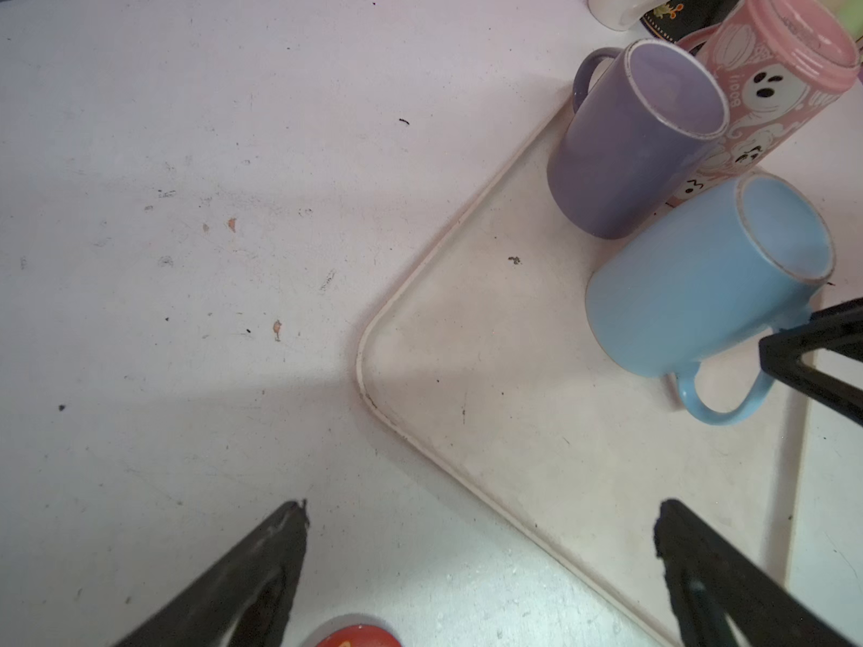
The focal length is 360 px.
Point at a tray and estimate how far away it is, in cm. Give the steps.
Location: (572, 441)
Edge pixels: (444, 236), (789, 542)
Size in the image = √((789 - 444)² + (542 - 236)²) = 461 px
True size ≈ 27.6 cm
Depth = focal length × true size / size in the image = 360 × 27.6 / 461 = 21.6 cm
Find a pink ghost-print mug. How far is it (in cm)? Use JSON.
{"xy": [781, 52], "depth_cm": 20.9}
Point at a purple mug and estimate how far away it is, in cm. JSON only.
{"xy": [648, 126], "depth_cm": 20.3}
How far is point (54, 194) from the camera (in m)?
0.180
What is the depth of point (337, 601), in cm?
15.6
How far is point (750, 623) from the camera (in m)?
0.064
